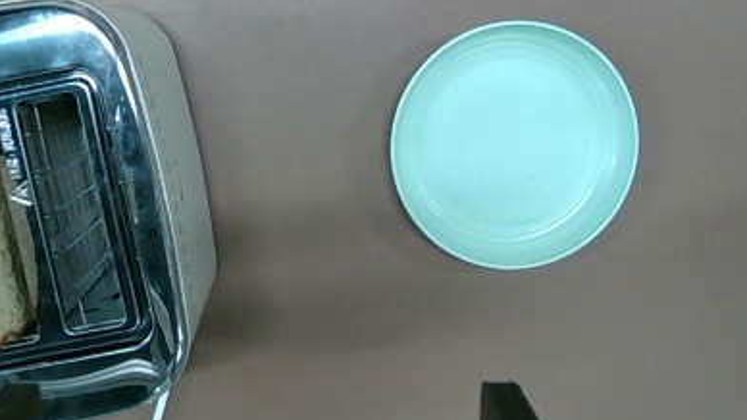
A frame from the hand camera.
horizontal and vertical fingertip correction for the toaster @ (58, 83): 0.131m left, 0.058m up
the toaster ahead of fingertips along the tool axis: 0.258m
